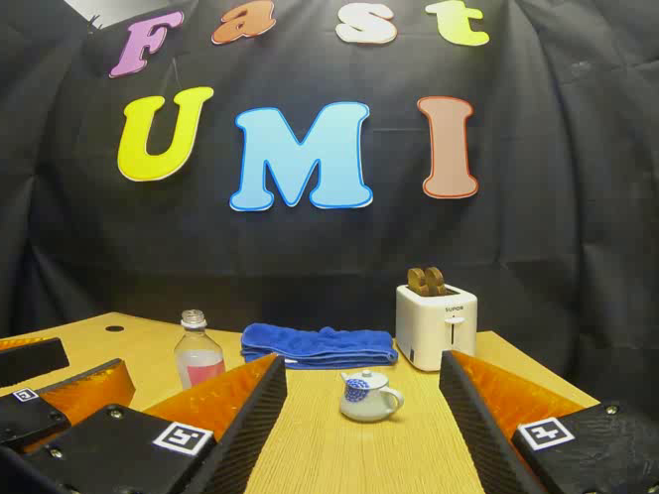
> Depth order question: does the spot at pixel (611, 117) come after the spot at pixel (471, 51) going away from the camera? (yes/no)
No.
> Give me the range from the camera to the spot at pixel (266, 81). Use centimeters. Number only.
59.3
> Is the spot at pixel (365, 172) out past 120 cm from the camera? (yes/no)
No.
